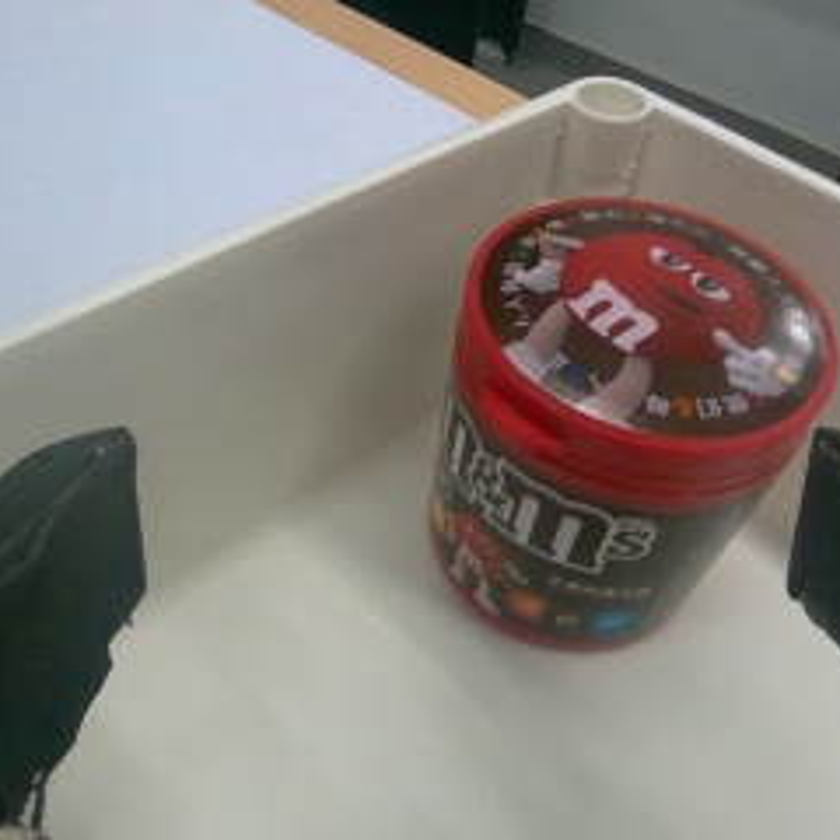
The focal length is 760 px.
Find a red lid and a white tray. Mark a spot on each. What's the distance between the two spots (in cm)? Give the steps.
Red lid: pixel (645, 355), depth ≈ 12.1 cm
White tray: pixel (323, 708), depth ≈ 15.7 cm
Offset across the image ≈ 8.9 cm
Depth offset = 15.7 - 12.1 = 3.6 cm
Distance = sqrt(offset across the image^2 + depth offset^2) = sqrt(8.9^2 + 3.6^2) = 9.6 cm
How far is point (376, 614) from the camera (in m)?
0.170
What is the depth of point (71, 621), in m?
0.068
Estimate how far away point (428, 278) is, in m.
0.169
